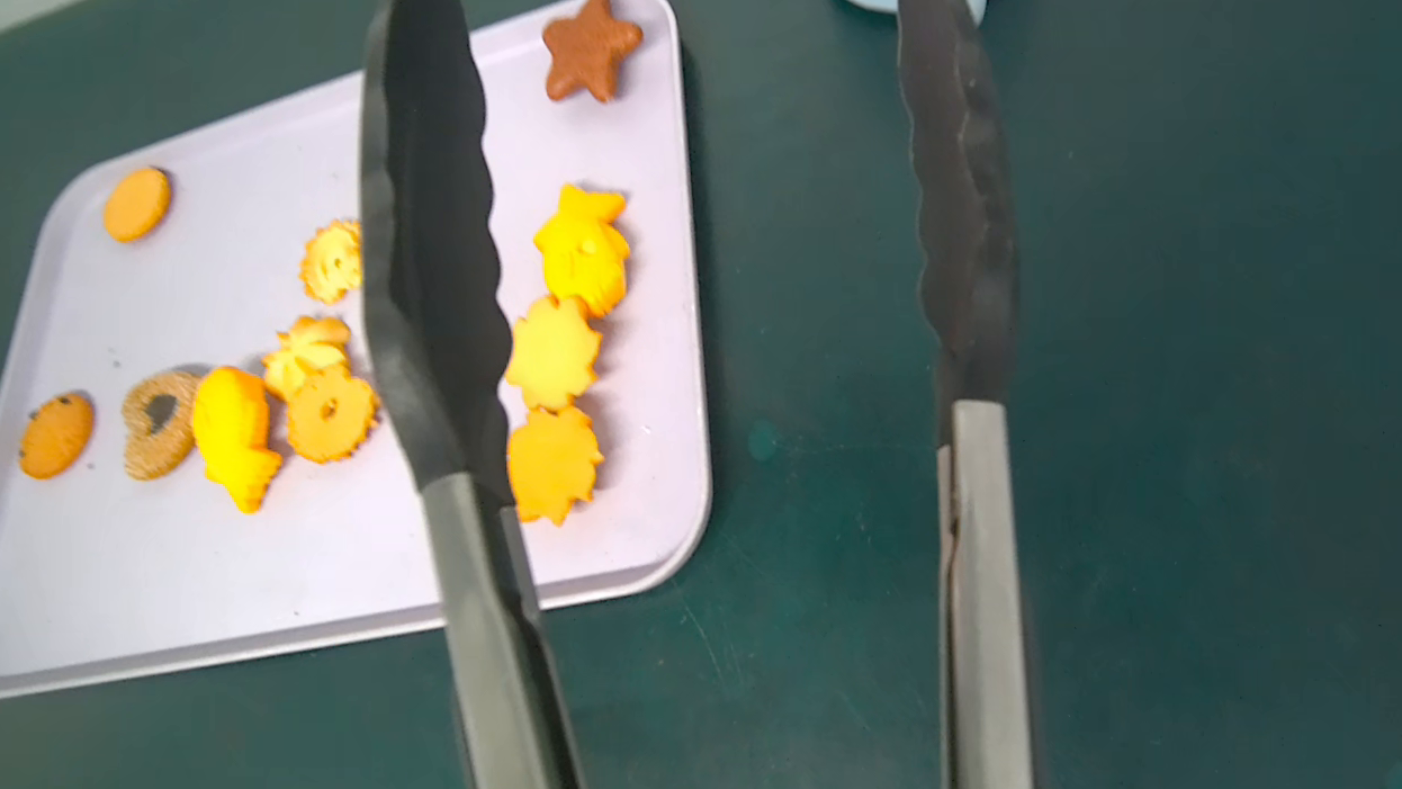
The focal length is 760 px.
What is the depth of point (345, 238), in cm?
37.3
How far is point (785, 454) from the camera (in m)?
0.282
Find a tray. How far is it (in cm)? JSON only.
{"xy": [113, 577], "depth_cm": 35.1}
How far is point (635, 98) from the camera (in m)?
0.360
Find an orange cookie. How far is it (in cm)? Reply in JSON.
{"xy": [60, 427], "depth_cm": 38.8}
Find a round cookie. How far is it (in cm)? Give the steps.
Position in the image: (158, 403)
Edges: (159, 374), (159, 476)
Span in pixels = 476 - 374 = 102 px
True span ≈ 4.9 cm
Distance = focal length · true span / span in pixels = 760 · 4.9 / 102 = 36.5 cm
